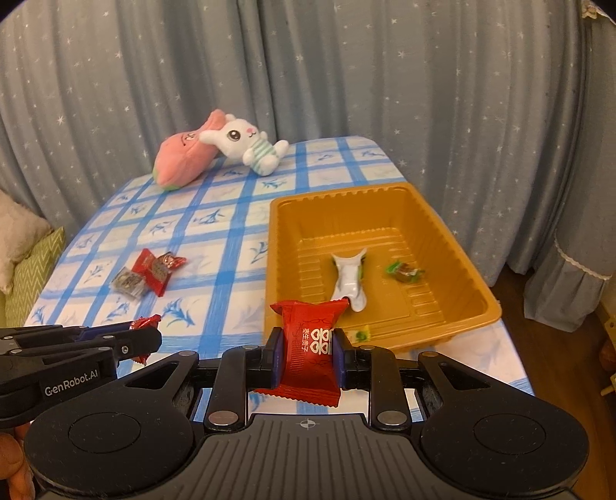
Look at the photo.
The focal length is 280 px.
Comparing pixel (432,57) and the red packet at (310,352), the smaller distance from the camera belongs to the red packet at (310,352).
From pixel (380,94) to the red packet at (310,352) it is 88.8 centimetres.
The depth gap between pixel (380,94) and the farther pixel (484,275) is 44.2 centimetres.
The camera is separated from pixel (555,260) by 89.5 centimetres.
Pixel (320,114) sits 77.9 centimetres from the camera.
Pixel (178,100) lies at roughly 74.1 centimetres from the camera.
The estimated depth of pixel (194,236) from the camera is 49.3 centimetres.
